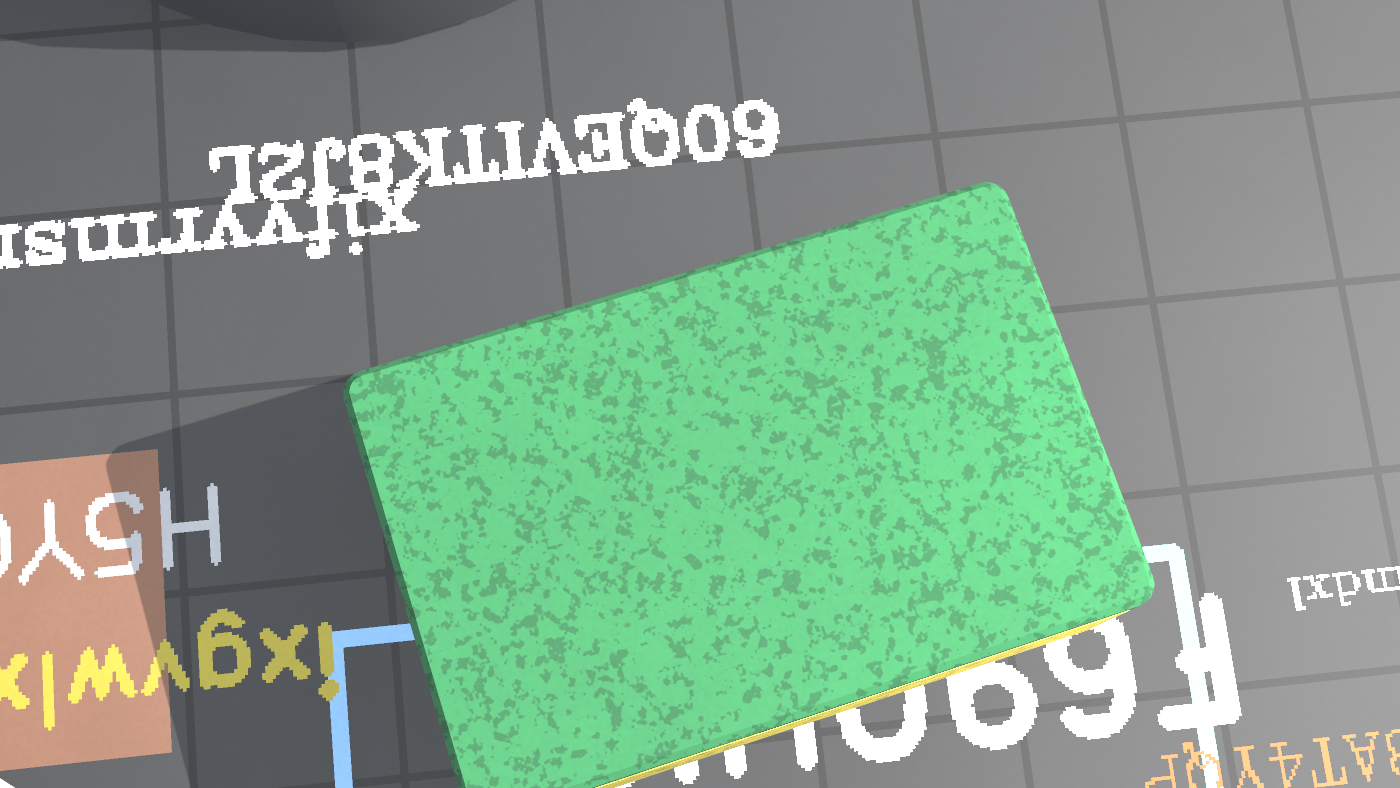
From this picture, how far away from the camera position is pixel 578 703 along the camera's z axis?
25.6 centimetres

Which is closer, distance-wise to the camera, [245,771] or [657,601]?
[657,601]

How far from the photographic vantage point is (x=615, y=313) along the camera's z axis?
0.269m

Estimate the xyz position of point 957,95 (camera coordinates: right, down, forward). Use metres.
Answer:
(0.042, -0.049, 0.314)

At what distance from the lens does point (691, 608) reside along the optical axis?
26.0 centimetres

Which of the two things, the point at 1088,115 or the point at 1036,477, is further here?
the point at 1088,115

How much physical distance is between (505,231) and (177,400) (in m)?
0.057

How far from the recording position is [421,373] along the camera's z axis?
0.266 meters

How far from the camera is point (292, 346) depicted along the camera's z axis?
0.300 metres

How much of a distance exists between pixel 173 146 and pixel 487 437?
0.083 metres

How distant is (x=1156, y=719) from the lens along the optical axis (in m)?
0.292

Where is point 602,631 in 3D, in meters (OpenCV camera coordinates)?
(-0.013, 0.032, 0.259)

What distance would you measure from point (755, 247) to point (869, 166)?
0.023 m

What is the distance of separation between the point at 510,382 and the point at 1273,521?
0.122m

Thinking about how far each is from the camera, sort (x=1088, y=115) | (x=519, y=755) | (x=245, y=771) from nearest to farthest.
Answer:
(x=519, y=755) → (x=245, y=771) → (x=1088, y=115)

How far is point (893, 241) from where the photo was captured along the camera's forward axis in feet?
0.895

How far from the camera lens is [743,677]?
0.846 ft

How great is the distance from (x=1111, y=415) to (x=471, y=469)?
10.4 centimetres

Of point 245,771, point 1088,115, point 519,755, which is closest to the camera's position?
point 519,755

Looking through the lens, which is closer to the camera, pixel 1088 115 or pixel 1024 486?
pixel 1024 486

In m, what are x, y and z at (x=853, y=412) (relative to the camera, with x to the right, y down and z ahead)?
(0.021, 0.003, 0.267)

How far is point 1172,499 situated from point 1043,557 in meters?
0.046

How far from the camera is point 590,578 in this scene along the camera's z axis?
0.853ft
